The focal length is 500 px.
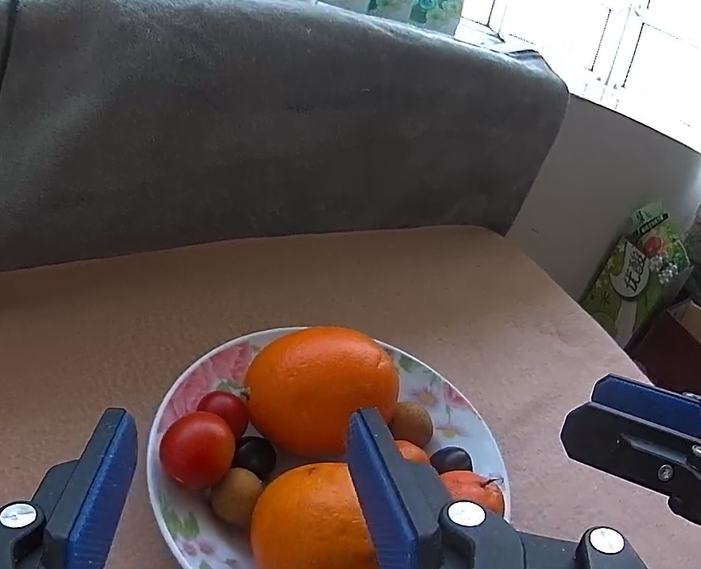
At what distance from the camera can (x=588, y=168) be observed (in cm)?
58.4

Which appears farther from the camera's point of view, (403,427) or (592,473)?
(592,473)

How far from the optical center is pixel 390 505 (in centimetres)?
8.7

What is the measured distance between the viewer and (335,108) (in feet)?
1.084

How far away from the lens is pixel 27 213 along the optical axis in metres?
0.235

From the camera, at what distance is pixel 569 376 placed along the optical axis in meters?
0.373

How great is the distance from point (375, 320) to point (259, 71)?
0.612 ft

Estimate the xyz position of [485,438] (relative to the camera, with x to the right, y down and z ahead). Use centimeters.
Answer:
(7.7, 8.2, 25.7)

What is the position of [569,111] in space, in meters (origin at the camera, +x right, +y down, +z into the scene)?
(0.252, -0.187, 0.492)

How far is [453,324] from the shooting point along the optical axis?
0.381 m

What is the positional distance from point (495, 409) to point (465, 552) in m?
0.261

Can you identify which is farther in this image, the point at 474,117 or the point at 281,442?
the point at 474,117

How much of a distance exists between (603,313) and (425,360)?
0.598 meters

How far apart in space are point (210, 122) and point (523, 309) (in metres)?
0.308

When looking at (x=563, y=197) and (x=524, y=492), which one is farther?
(x=563, y=197)

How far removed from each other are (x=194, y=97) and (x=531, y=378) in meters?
0.303

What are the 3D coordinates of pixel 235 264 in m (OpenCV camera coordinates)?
(-0.082, -0.014, 0.347)

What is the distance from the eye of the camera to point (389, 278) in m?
0.398

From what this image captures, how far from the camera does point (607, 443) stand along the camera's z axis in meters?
0.138

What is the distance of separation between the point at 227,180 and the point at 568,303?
1.144ft

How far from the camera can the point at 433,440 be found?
0.866 ft

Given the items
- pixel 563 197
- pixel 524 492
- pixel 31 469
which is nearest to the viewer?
pixel 31 469

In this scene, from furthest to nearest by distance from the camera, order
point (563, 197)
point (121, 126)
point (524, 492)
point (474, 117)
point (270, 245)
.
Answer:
point (563, 197), point (474, 117), point (270, 245), point (524, 492), point (121, 126)
